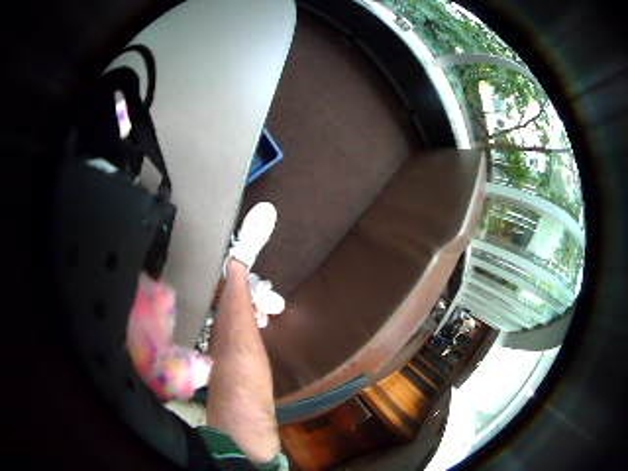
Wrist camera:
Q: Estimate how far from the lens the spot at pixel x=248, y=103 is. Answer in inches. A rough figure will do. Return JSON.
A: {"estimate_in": 3}
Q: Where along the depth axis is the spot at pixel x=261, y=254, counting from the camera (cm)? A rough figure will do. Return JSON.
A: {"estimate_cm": 57}
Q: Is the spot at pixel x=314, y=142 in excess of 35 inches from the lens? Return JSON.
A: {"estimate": false}
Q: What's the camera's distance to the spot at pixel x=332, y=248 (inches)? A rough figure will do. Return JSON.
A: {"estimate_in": 27}
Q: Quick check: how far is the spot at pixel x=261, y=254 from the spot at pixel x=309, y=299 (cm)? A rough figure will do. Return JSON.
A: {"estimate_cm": 28}
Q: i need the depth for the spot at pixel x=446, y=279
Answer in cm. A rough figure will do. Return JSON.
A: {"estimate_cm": 43}
